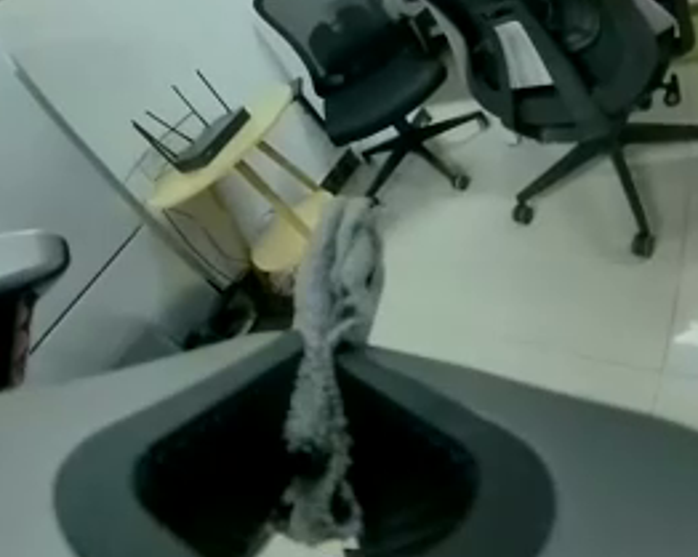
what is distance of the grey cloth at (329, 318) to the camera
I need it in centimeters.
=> 11.3cm
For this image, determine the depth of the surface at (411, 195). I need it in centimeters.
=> 166.7cm
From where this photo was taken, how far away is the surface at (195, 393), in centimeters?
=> 8.3cm
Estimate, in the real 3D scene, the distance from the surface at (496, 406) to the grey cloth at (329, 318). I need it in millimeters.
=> 48mm
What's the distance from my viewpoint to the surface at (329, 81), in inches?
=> 64.1in
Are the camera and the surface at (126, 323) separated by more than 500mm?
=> yes
